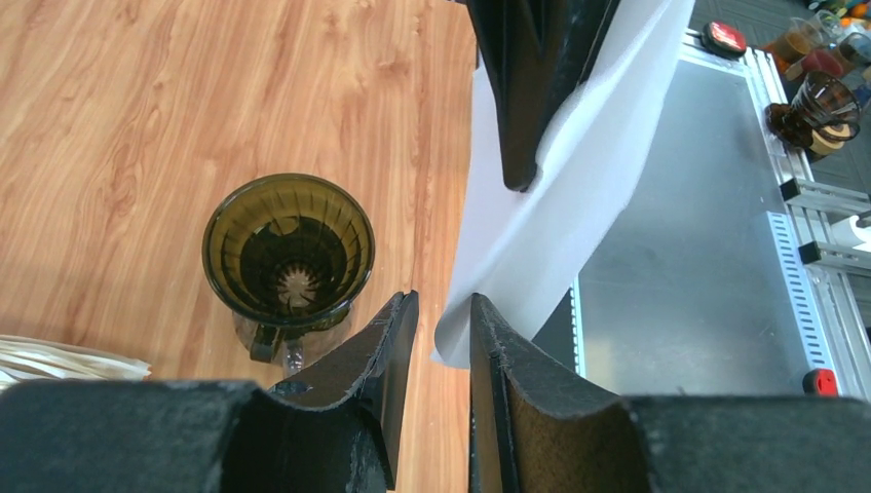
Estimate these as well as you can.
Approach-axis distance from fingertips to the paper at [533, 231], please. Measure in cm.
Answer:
0.7 centimeters
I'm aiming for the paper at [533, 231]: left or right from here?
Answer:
Right
